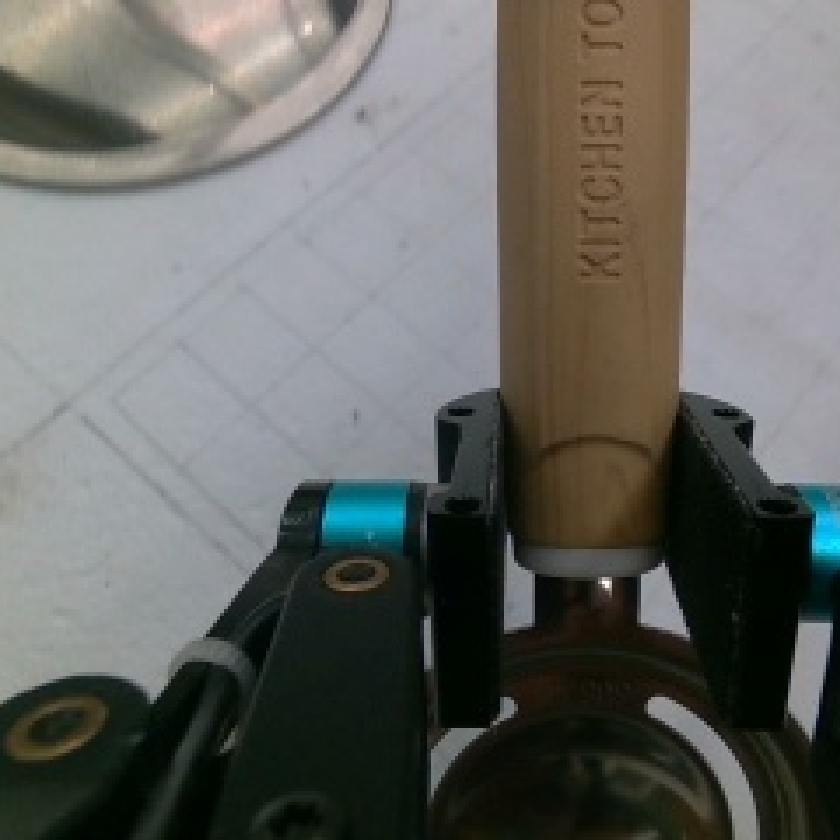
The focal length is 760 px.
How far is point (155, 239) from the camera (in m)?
0.187
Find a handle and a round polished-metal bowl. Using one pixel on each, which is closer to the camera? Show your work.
Handle: pixel (593, 54), depth ~ 8.5 cm
Round polished-metal bowl: pixel (57, 92), depth ~ 19.6 cm
Compare the depths: 8.5 < 19.6
Closer to the camera: handle
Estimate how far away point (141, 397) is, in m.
0.170
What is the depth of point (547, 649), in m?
0.085
